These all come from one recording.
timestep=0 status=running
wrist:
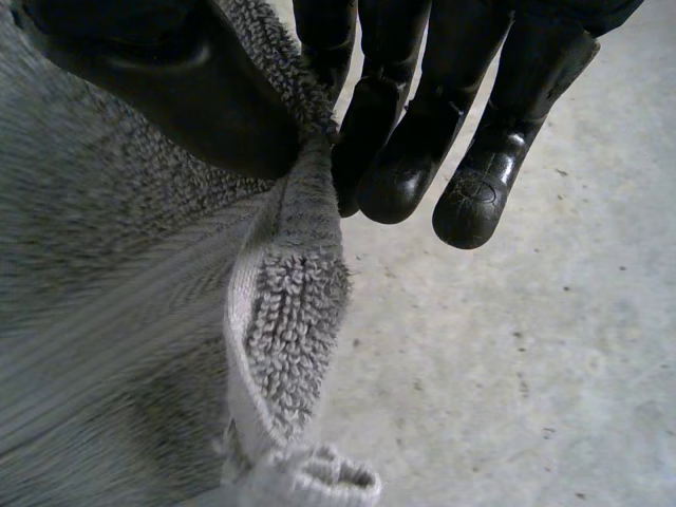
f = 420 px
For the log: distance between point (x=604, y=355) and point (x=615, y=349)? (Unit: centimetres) About 2.3 centimetres, straight-line.
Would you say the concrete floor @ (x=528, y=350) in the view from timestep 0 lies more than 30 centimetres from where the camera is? Yes.
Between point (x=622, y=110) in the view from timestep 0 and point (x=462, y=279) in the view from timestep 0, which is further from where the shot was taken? Point (x=622, y=110) in the view from timestep 0 is further away.
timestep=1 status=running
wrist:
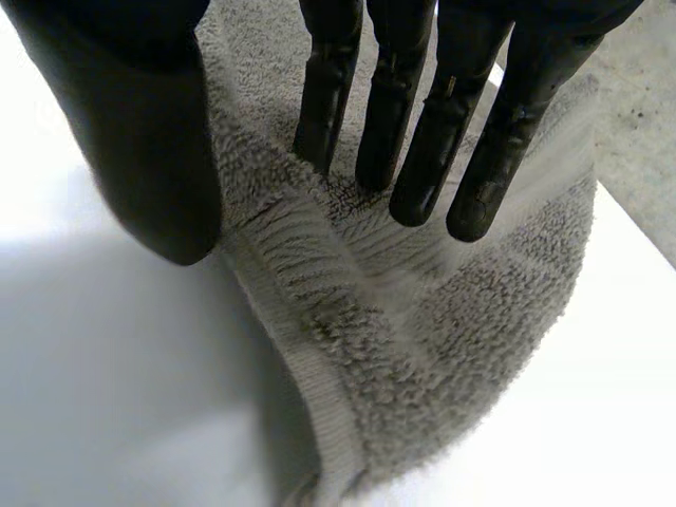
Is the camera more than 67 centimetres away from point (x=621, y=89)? No.
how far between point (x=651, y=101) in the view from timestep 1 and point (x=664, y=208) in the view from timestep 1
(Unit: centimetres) Around 12.5 centimetres, point to point.
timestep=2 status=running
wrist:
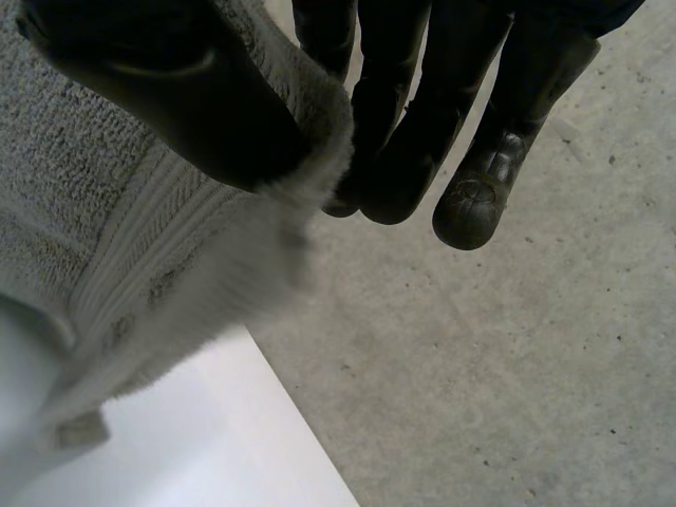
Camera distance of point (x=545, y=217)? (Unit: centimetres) Its depth is about 58.3 centimetres.
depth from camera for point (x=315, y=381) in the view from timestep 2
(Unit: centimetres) The depth is 67.0 centimetres.
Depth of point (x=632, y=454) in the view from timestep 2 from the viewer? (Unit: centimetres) Close to 56.7 centimetres.
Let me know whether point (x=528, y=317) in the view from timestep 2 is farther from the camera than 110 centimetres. No.
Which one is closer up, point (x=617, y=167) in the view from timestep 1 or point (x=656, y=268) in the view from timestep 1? I'd say point (x=656, y=268) in the view from timestep 1.
